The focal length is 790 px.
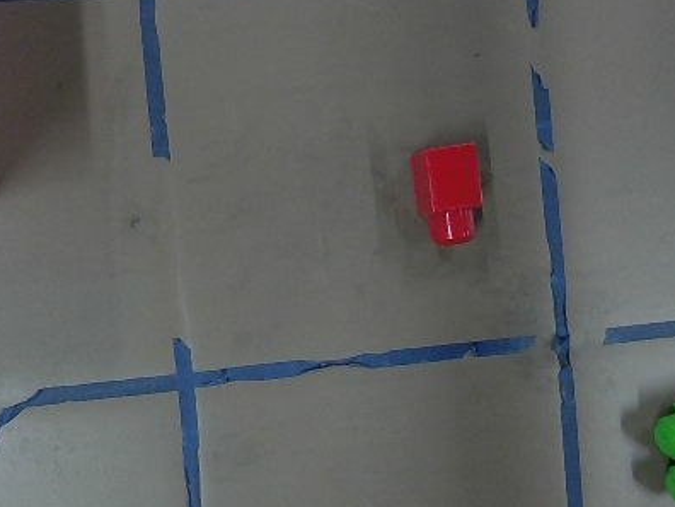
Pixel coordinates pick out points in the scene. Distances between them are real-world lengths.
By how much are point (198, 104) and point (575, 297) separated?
263mm

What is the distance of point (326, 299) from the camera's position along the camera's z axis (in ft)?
1.59

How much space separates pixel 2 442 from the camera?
45.0 centimetres

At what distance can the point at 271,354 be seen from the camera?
18.85 inches

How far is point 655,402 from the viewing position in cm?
52.1

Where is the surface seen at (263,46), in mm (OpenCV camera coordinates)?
(-45, -124, 478)

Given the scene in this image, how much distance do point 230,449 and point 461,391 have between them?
147 mm

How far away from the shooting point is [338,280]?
0.49m

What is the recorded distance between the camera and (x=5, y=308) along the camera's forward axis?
1.480 feet

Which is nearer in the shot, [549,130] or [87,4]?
[87,4]

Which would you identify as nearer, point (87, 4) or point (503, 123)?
point (87, 4)

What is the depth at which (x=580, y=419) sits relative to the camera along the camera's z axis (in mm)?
513

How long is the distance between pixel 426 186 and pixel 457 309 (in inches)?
3.24

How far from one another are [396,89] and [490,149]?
6.9 centimetres

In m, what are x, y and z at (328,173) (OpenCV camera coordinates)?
(-0.006, -0.049, 0.485)

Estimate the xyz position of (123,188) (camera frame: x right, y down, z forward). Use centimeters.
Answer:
(-12.7, -3.9, 46.4)

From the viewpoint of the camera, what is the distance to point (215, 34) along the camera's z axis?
47.3 cm

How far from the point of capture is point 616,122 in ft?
1.70

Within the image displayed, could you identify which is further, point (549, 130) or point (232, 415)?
point (549, 130)

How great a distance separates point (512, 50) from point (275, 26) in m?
0.15

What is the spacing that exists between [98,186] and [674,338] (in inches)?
14.67
